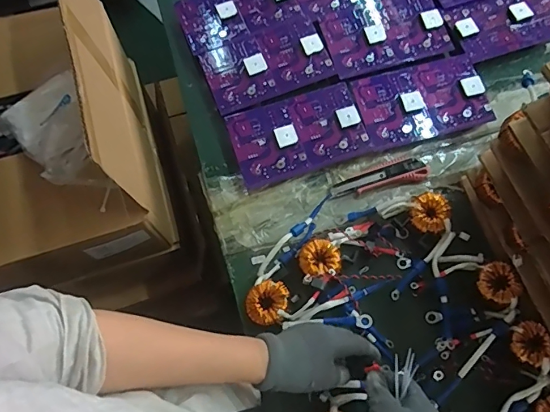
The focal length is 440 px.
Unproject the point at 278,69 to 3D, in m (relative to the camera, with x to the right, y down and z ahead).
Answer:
(0.006, -0.222, 0.713)

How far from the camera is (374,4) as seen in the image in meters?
0.735

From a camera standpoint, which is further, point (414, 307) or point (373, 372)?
point (414, 307)

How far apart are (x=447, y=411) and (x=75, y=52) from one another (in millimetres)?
646

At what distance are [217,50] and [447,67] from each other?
1.235ft

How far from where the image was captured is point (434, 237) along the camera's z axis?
23.82 inches

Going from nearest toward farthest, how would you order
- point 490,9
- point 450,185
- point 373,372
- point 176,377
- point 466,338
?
point 176,377 → point 373,372 → point 466,338 → point 450,185 → point 490,9

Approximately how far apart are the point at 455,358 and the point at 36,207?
61.4cm

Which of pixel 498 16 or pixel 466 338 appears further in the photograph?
pixel 498 16

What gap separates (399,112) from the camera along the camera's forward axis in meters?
0.662

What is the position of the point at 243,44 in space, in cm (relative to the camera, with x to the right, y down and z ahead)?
(-5.1, -27.0, 73.5)

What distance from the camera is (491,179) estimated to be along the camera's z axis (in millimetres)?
548

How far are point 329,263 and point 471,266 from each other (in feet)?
0.647

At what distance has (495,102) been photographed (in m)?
0.684

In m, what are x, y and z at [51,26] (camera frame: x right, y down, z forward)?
(-0.376, -0.303, 0.762)

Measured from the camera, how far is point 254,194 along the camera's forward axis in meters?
0.662

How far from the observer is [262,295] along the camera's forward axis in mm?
586

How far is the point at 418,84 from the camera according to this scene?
67.7 centimetres

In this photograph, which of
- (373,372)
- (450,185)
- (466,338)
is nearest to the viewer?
(373,372)

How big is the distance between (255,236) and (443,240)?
26.8cm

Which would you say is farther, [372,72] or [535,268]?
[372,72]

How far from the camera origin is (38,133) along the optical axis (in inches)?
24.86

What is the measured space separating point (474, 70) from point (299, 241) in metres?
0.395
